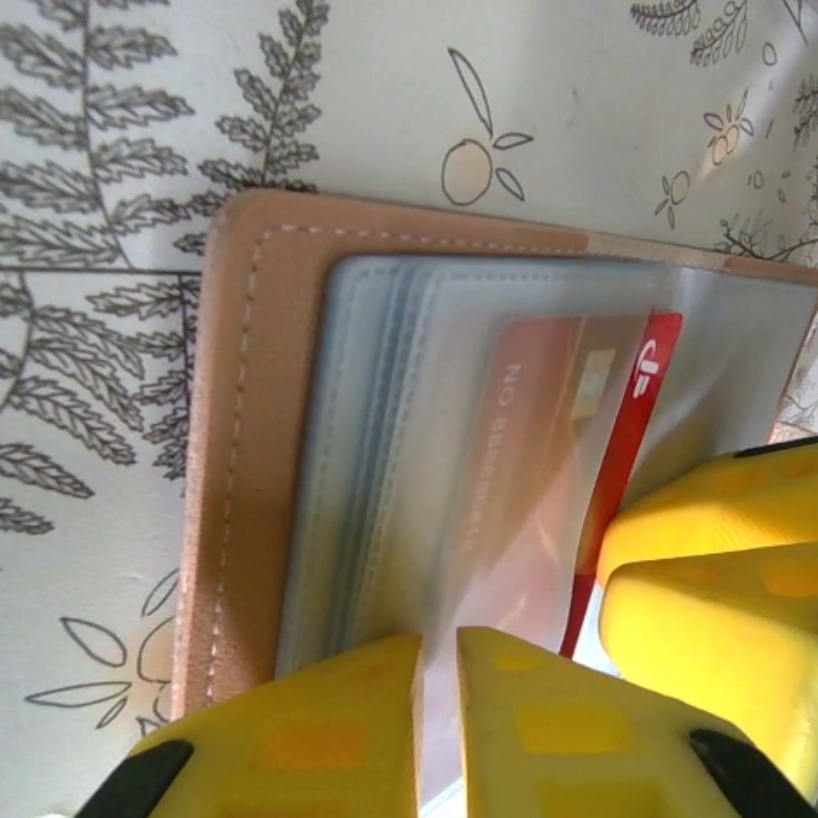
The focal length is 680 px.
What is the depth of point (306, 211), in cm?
6.3
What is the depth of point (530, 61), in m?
0.082
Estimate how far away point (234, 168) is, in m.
0.063
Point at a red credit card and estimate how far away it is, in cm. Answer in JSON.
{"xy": [661, 332], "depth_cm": 11.2}
